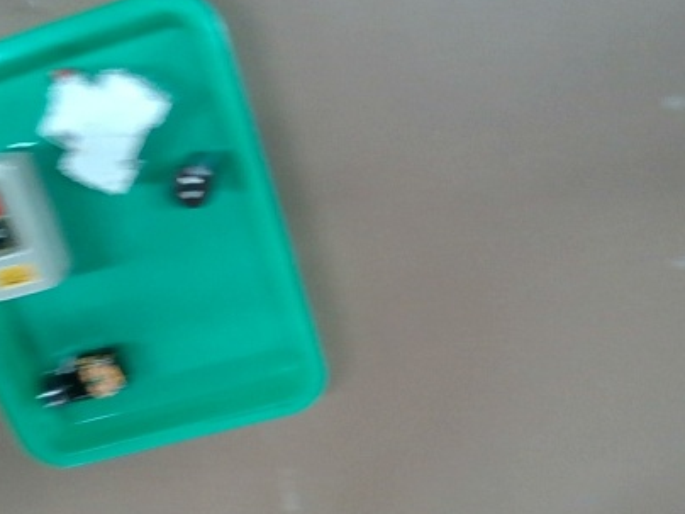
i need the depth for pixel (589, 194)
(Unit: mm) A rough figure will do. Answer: 525 mm
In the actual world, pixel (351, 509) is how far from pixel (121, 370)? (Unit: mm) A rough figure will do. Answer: 254 mm
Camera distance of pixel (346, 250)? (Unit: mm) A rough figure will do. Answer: 520 mm
